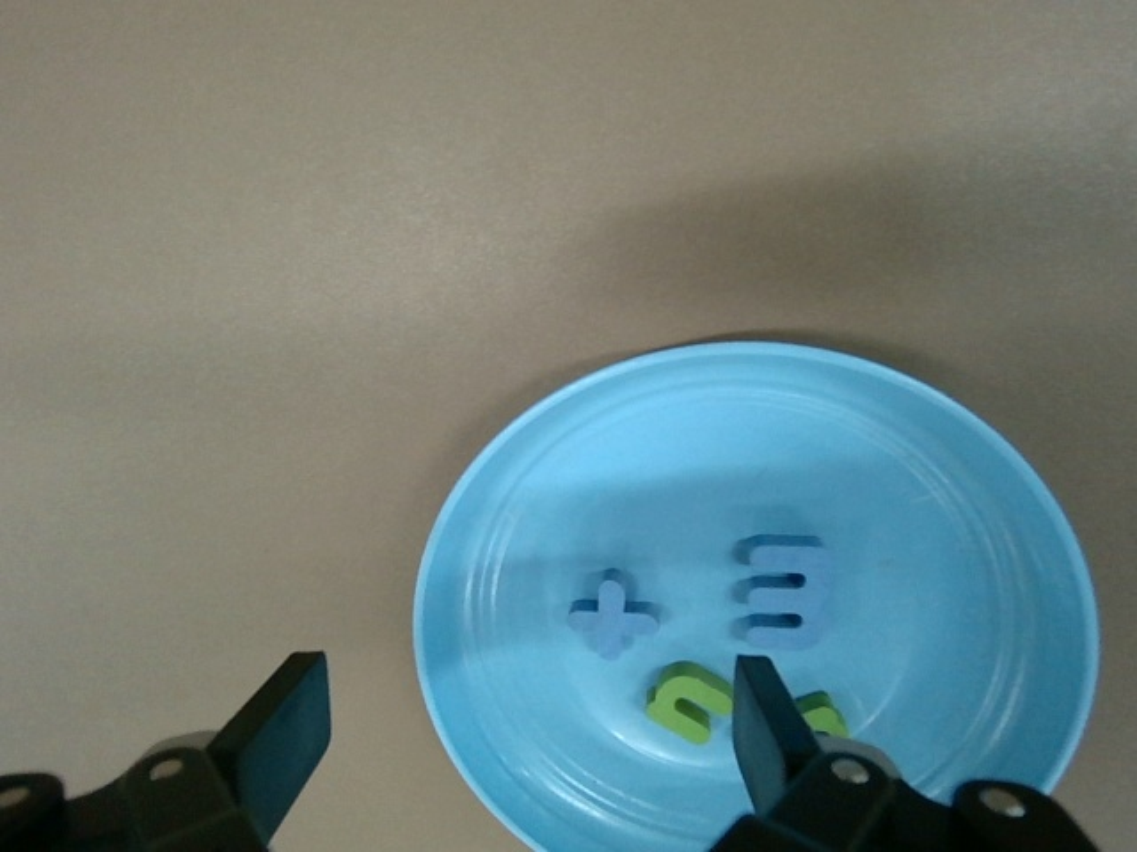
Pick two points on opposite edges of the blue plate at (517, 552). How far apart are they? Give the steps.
Physical size: about 19.1 cm
Edges: (415, 647), (1071, 533)
Apparent size = sqrt((1071 - 415)^2 + (647 - 533)^2) = 666 px
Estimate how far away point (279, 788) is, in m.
0.13
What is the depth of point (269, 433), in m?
0.24
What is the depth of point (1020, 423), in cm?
20.3
